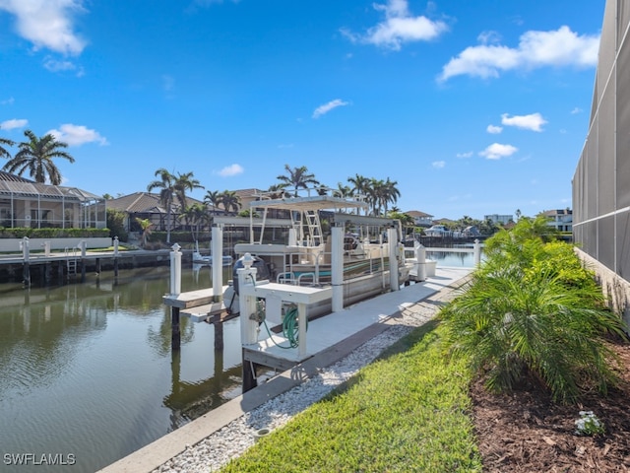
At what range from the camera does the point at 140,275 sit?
2616 centimetres

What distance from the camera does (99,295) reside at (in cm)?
1897

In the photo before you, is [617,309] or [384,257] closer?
[617,309]

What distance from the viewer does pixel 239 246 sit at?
9461 mm

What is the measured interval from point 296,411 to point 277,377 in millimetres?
968

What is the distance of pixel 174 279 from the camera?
9406mm

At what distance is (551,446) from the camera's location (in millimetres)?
2693

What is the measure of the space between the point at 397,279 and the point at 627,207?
7597mm

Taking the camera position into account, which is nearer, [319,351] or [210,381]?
[319,351]

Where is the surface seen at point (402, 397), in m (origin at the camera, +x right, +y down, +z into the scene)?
(0.91, 1.69, 3.94)

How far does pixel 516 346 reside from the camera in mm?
3240

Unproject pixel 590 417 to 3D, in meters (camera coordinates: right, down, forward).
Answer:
(2.04, 1.34, 2.79)

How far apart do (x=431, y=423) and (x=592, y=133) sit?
8553mm

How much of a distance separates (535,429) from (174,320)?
8.44 meters

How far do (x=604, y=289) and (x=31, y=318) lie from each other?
1711 centimetres

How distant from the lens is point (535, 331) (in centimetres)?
329

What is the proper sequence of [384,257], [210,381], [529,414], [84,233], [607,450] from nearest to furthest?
[607,450], [529,414], [210,381], [384,257], [84,233]

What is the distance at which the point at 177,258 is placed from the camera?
946 centimetres

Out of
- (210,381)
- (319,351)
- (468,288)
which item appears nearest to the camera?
(468,288)

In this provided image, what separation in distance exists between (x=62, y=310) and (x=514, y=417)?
1707 cm

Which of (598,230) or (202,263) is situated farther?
(202,263)

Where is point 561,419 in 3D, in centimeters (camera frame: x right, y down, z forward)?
(196, 145, 299)

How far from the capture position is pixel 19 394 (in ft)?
23.9
